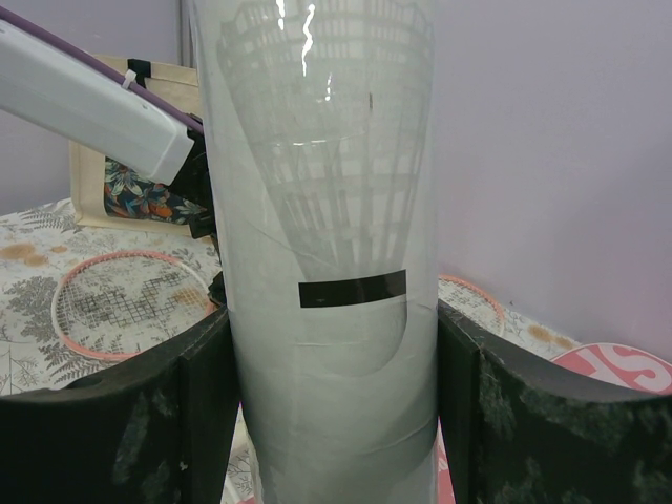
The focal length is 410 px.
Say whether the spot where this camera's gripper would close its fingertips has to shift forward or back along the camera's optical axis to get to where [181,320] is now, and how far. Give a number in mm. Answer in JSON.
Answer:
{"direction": "forward", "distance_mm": 424}

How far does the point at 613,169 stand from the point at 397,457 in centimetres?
63.1

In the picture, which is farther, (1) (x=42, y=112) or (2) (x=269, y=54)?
(1) (x=42, y=112)

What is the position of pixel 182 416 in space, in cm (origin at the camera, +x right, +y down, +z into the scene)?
(-3.3, 3.4, 8.6)

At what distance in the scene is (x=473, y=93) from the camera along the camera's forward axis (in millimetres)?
641

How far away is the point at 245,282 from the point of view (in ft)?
0.32

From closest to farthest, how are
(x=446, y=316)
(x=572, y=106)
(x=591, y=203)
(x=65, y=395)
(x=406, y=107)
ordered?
(x=65, y=395)
(x=406, y=107)
(x=446, y=316)
(x=572, y=106)
(x=591, y=203)

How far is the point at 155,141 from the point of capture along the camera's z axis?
1.080ft

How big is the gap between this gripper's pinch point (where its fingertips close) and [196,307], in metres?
0.50

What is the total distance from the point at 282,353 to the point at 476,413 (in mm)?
47

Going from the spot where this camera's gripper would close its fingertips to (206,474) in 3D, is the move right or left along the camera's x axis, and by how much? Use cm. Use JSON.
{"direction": "left", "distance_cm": 3.1}

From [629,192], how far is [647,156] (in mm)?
53

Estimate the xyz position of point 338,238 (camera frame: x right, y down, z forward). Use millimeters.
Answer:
(0, -4, 88)

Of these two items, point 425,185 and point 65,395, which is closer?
point 65,395

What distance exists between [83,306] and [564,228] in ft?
2.38

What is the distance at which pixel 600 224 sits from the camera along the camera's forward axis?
24.42 inches

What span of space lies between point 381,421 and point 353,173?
0.197 feet

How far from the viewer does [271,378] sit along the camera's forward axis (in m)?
0.10

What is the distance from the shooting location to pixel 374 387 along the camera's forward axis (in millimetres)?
98

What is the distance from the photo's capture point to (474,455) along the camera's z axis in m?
0.10

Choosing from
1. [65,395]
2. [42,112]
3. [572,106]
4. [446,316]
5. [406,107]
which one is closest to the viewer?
[65,395]

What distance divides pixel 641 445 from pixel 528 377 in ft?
0.10

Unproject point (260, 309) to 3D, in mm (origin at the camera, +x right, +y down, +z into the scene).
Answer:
(-18, 12, 96)

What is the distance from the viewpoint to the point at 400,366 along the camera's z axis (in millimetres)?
100

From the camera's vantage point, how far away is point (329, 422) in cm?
9.8

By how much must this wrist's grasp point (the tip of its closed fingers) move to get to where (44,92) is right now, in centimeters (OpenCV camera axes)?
(-20.7, -13.5, 13.8)

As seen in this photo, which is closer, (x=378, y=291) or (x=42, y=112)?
(x=378, y=291)
